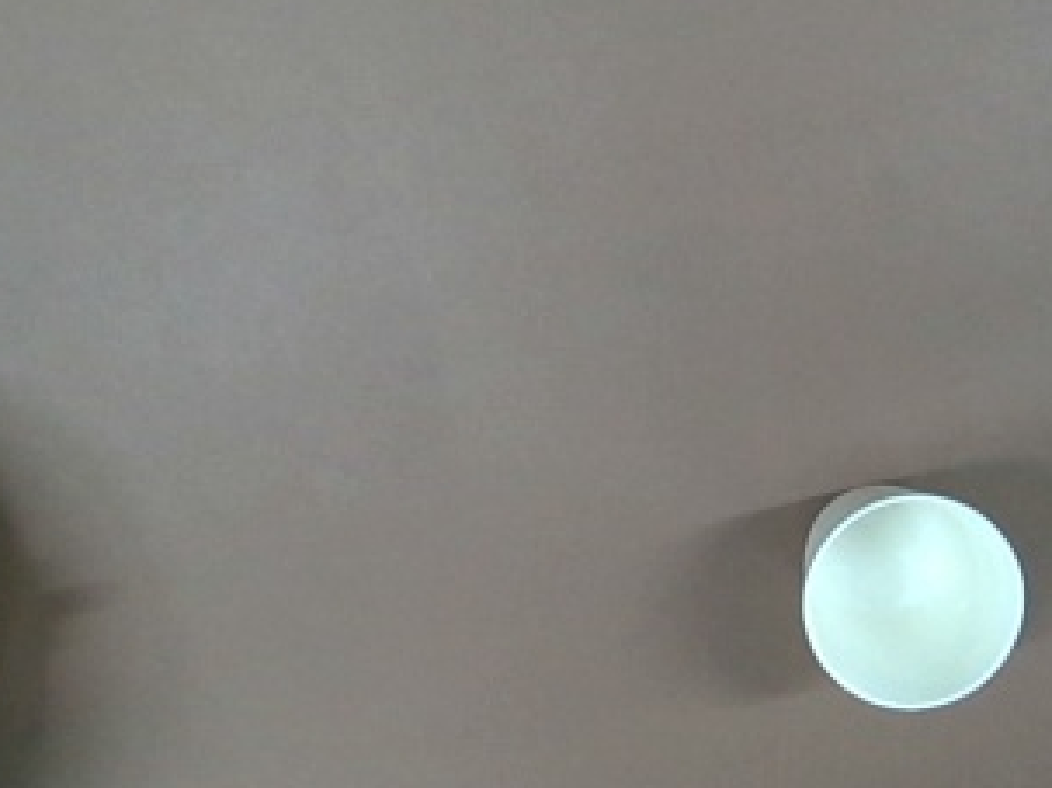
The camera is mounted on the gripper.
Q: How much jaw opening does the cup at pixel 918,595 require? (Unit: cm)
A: roughly 7.7 cm
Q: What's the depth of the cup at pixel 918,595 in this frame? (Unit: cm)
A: 50.0 cm, roughly.
